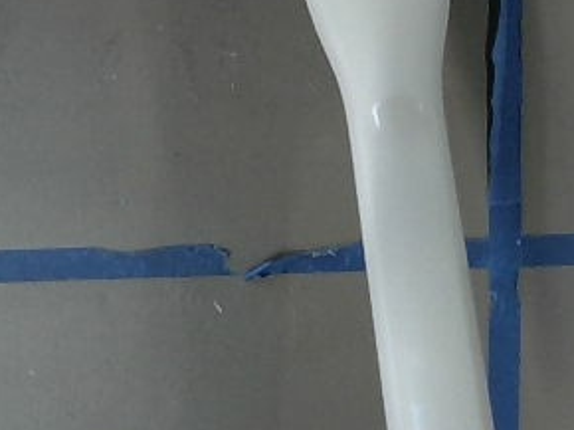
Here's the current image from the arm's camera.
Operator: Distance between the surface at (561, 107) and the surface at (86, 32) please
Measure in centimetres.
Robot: about 14.0 centimetres
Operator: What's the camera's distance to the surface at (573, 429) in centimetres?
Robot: about 29.0 centimetres
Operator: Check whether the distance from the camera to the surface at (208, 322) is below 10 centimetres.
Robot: no
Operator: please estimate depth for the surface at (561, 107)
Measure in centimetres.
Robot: about 26.4 centimetres
